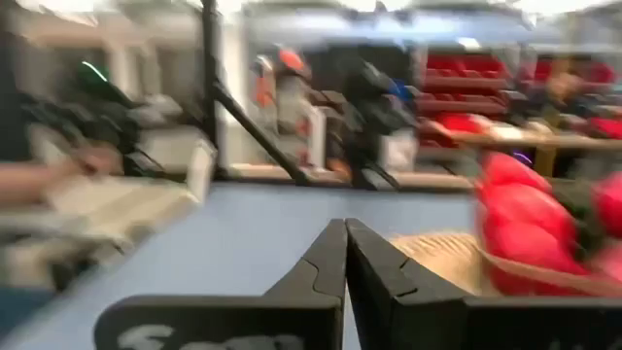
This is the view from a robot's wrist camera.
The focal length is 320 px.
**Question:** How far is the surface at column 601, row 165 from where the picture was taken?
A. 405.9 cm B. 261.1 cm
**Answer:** B

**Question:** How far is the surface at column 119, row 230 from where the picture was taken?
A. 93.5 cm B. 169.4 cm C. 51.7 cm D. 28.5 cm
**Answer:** C

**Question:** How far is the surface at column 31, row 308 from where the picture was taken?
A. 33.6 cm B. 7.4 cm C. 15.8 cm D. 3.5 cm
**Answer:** A

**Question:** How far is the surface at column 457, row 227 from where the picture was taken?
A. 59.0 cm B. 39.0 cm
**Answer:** A

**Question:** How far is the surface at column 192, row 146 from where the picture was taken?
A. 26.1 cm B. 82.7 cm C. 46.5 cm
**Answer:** B

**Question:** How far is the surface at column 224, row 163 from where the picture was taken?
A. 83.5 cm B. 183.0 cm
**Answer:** A

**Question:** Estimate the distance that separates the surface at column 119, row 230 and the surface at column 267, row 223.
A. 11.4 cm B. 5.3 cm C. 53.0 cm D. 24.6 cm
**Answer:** D

